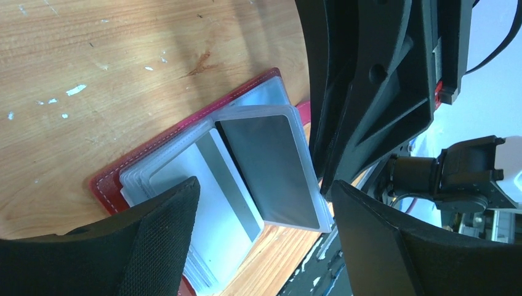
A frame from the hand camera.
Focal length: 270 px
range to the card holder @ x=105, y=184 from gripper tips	8.1 cm.
